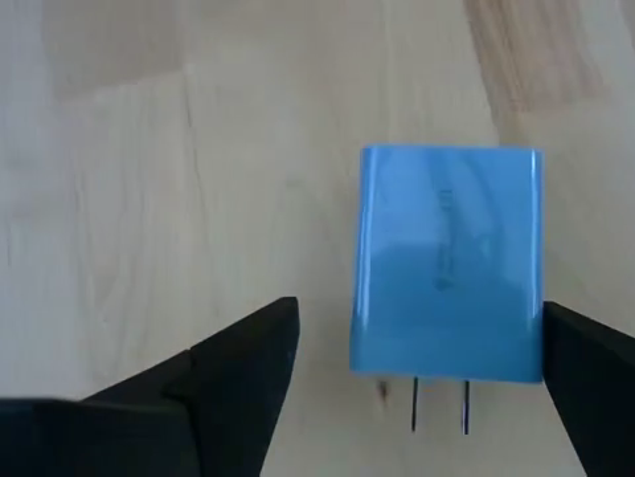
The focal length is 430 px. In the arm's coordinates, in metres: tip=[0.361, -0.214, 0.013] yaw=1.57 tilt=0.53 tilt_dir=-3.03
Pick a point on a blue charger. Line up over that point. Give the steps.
Blue charger: pixel (449, 266)
Going straight down, the gripper lands at: (413, 317)
Offset right in the picture: about 0.008 m
Offset up in the picture: about 0.011 m
Picture right, in the arm's axes = (cos(yaw), sin(yaw)) = (cos(1.57), sin(1.57)) = (0.001, 1.000)
Picture up, in the arm's axes = (-sin(yaw), cos(yaw)) = (-1.000, 0.001)
Move = offset right * picture right + offset up * picture up = 0.008 * (0.001, 1.000) + 0.011 * (-1.000, 0.001) = (-0.011, 0.008) m
Target = tip + move = (0.361, -0.214) + (-0.011, 0.008) = (0.350, -0.206) m
Distance to move = sqrt((-0.011)^2 + 0.008^2) = 0.014 m
Lined up before moving (within 0.02 m)? 0.014 < 0.02, so yes
